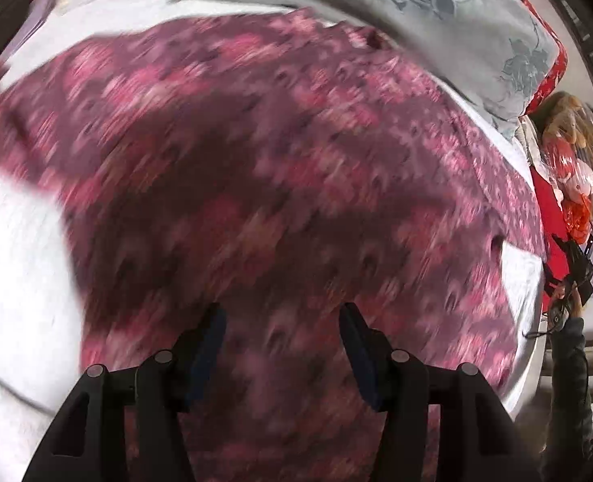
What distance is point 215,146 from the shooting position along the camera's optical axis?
0.146m

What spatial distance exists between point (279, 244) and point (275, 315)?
40 millimetres

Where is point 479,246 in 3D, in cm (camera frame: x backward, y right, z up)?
(-21.8, 19.9, -0.5)

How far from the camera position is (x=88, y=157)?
0.118 m

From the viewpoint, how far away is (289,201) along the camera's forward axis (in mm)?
151

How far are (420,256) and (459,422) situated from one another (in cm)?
14.4

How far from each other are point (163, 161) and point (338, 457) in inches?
9.20

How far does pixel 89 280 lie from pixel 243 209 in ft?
0.338

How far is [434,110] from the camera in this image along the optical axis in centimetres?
24.6

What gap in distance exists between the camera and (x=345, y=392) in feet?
0.453

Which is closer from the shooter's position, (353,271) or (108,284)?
(108,284)

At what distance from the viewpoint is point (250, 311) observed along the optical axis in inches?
5.12

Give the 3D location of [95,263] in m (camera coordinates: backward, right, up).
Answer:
(-0.108, -0.114, -0.012)

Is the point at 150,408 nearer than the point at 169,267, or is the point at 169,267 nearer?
the point at 150,408

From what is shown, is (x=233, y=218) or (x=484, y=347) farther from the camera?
(x=484, y=347)

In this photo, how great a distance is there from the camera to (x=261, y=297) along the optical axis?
133 mm

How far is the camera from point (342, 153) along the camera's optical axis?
17.3cm

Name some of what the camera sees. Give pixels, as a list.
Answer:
- white bed sheet (15,270)
